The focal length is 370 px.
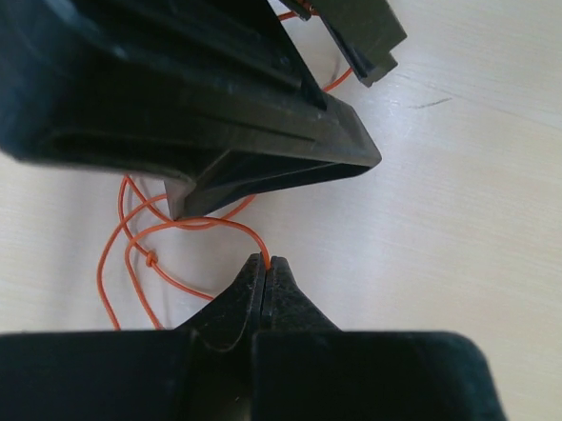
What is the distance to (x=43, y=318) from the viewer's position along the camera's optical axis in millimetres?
170

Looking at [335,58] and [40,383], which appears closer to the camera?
[40,383]

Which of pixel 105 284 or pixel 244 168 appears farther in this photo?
pixel 105 284

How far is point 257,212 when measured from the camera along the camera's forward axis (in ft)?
0.571

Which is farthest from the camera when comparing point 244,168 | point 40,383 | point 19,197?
point 19,197

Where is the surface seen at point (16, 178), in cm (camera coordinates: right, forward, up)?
(-11.6, 16.4, 1.4)

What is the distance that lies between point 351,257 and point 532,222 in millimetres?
95

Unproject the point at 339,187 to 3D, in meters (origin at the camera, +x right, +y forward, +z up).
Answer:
(0.028, 0.176, 0.011)

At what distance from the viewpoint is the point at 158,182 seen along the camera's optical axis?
0.169m

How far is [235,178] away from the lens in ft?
0.381

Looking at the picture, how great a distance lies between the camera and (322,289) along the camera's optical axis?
18.0 cm

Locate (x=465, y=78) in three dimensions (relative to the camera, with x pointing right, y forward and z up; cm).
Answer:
(8.8, 17.7, 6.3)

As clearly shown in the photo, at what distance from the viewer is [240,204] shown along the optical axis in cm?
17.2

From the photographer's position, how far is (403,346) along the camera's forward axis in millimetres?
33

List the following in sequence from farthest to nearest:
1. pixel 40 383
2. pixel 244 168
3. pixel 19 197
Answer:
pixel 19 197 → pixel 244 168 → pixel 40 383

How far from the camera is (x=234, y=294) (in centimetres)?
10.1

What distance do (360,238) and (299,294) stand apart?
85 mm

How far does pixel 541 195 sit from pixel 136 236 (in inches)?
7.82

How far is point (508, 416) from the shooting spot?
193 millimetres

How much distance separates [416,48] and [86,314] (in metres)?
0.198

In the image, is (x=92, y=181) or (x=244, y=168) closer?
(x=244, y=168)

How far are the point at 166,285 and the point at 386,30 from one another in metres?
0.138

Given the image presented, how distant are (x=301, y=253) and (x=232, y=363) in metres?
0.131
